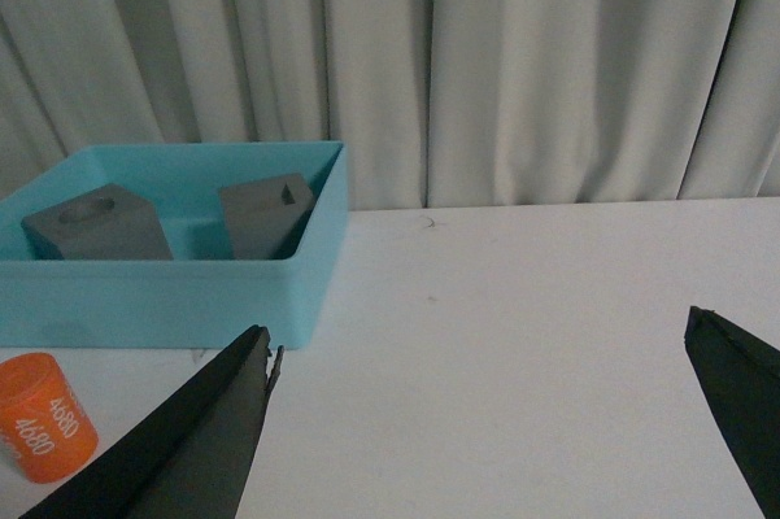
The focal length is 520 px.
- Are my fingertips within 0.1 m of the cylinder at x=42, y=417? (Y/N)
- N
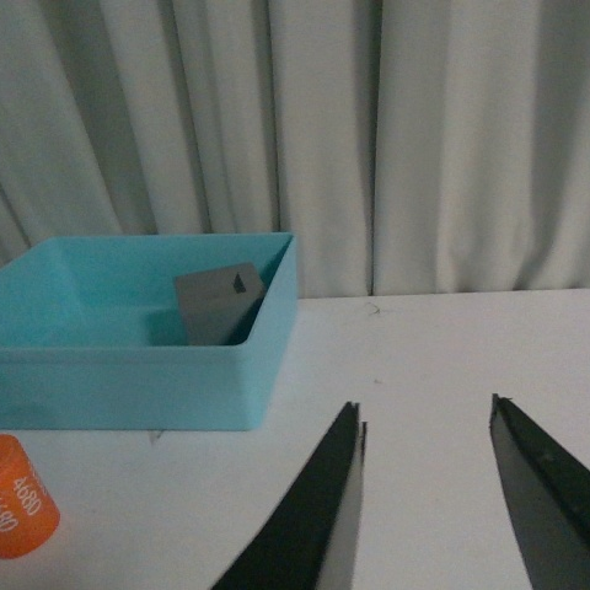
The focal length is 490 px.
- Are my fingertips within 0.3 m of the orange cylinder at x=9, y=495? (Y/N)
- N
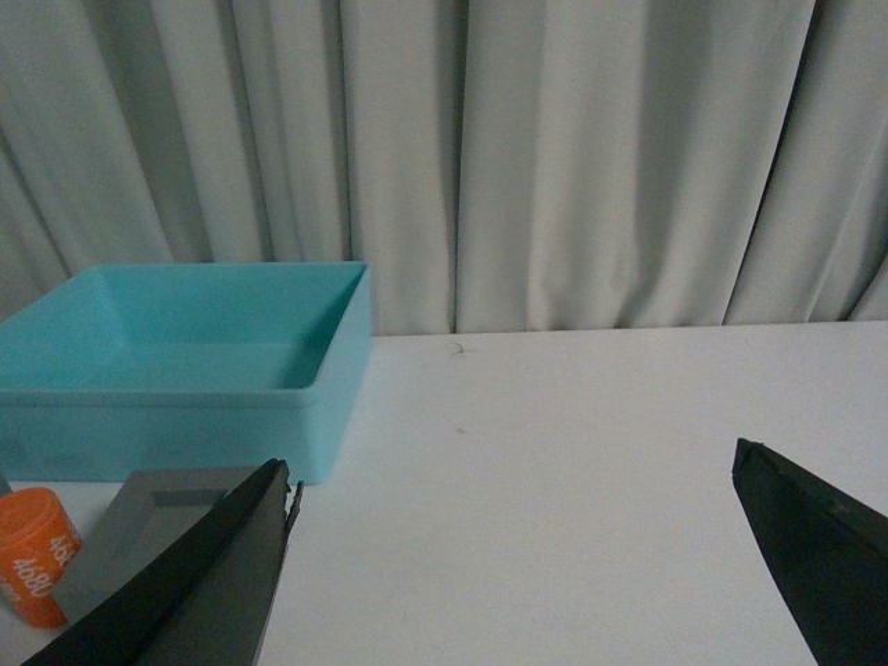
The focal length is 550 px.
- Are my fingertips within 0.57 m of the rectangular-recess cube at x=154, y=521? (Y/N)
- Y
